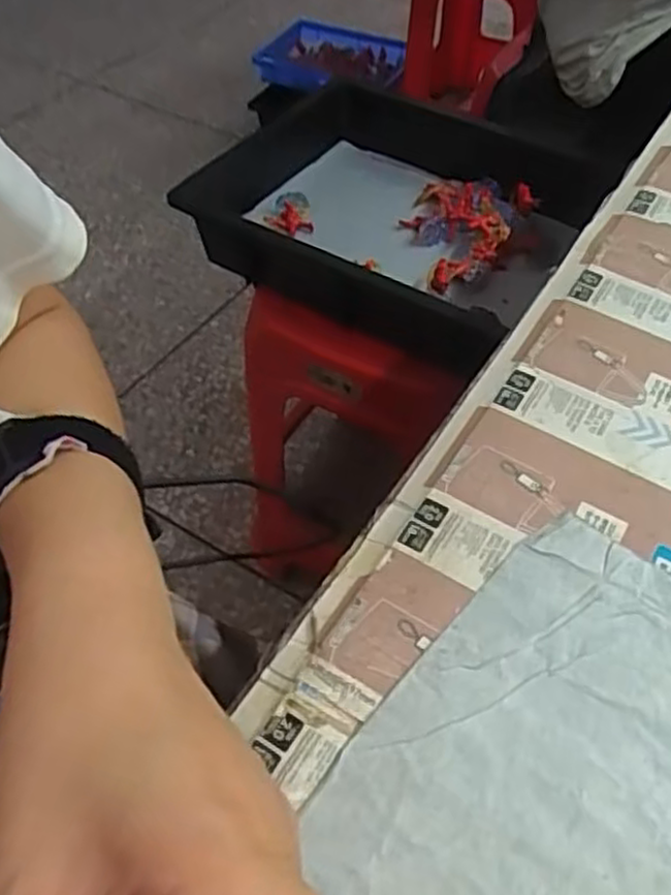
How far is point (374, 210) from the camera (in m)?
0.793
